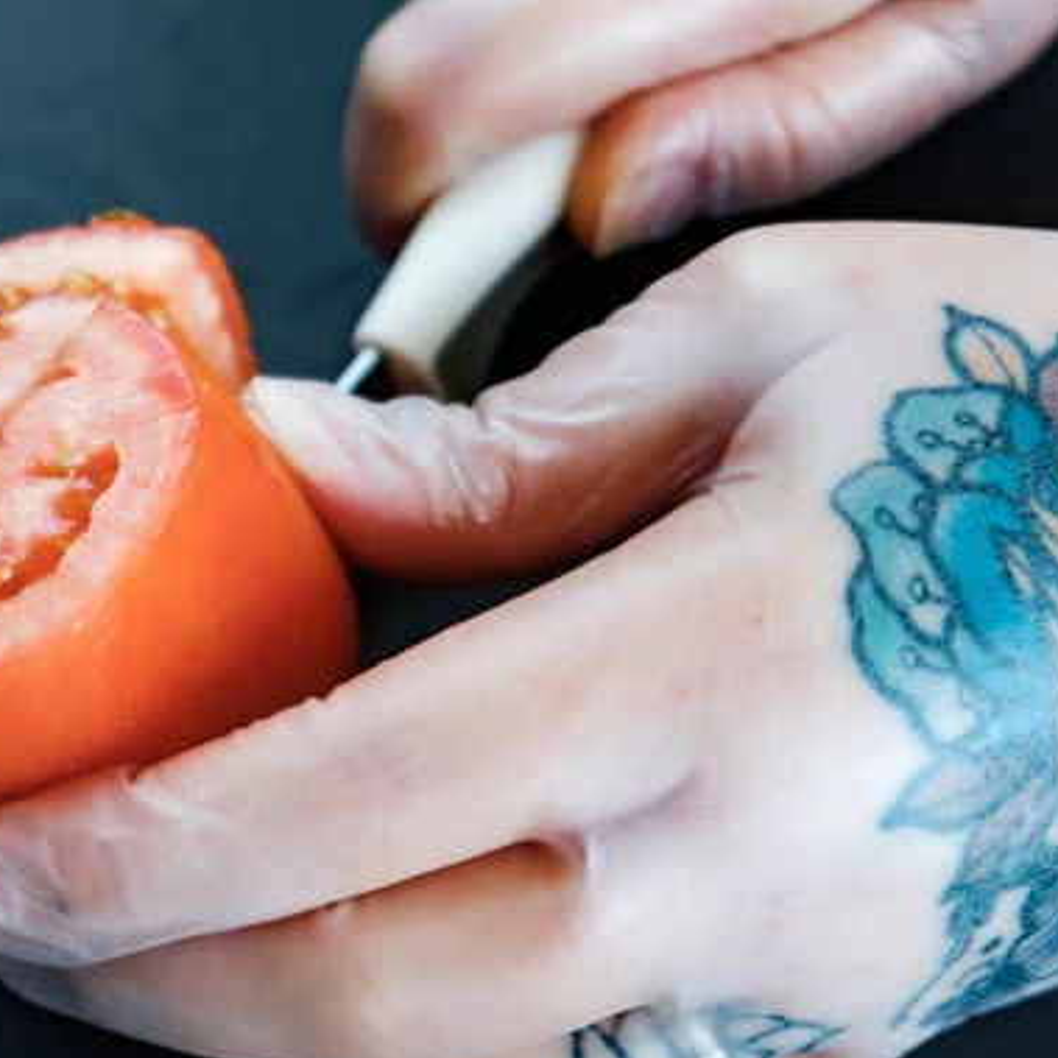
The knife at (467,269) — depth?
14.2 inches

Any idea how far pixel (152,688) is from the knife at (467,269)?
3.6 inches

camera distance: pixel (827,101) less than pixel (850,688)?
No

